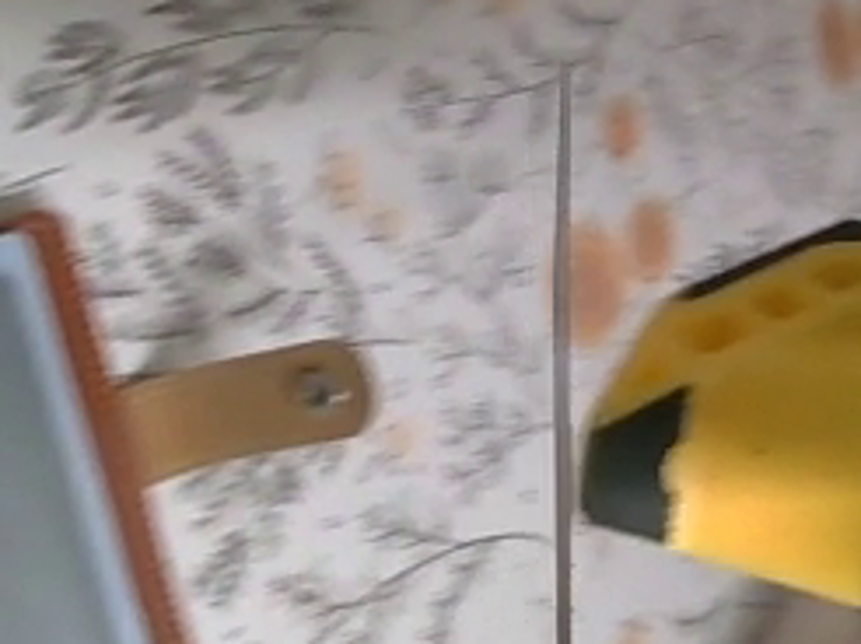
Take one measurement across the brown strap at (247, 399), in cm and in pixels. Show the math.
True span ≈ 2.2 cm
Endpoints: (238, 359), (259, 451)
Apparent span = √((259 − 238)² + (451 − 359)²) = 94 px
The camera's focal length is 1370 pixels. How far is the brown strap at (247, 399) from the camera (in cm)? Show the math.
Depth = focal length × true span / apparent span = 1370 × 2.2 / 94 = 32.1 cm
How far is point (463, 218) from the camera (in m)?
0.38
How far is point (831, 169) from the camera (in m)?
0.56
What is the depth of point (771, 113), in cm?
52.7
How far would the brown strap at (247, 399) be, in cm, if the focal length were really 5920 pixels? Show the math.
Depth = focal length × true span / apparent span = 5920 × 2.2 / 94 = 138.6 cm
